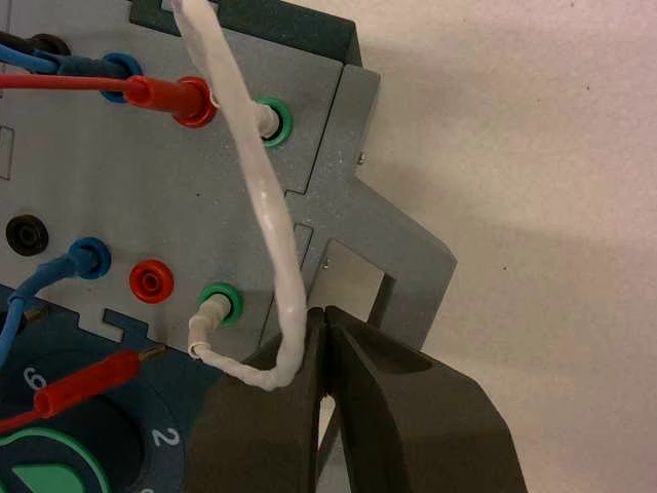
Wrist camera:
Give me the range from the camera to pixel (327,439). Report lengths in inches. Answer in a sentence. From the viewpoint of this photo, pixel (327,439) is 5.6 inches away.
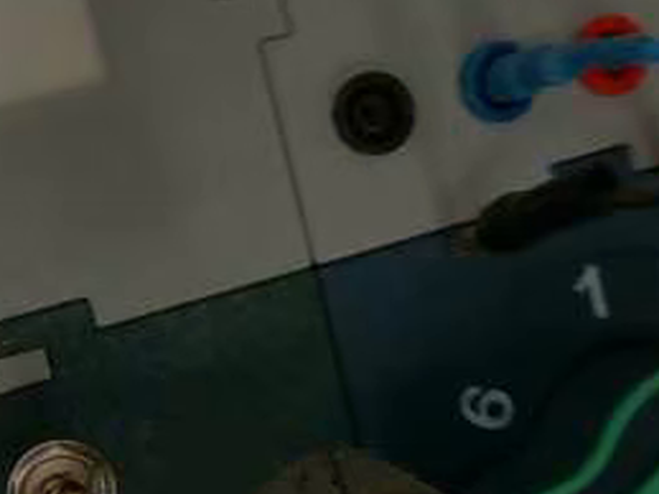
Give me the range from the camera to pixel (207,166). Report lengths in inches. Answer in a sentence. From the viewpoint of this photo, pixel (207,166) is 6.9 inches away.
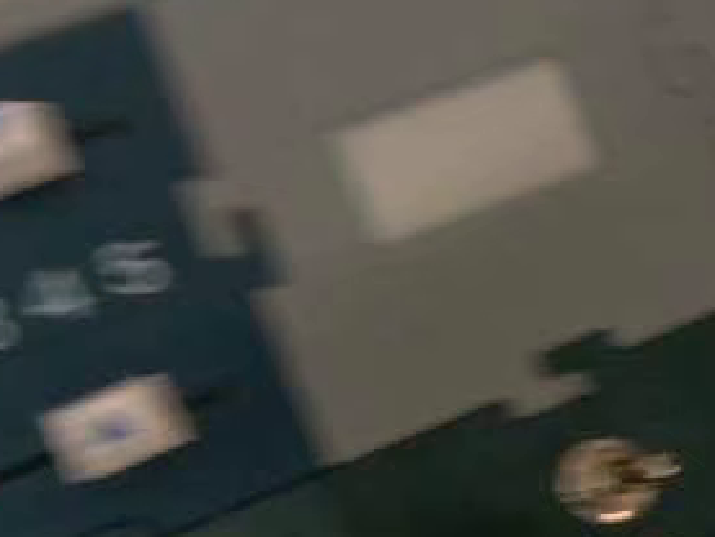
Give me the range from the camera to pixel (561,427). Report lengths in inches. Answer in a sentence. From the viewpoint of this photo, pixel (561,427) is 8.5 inches away.
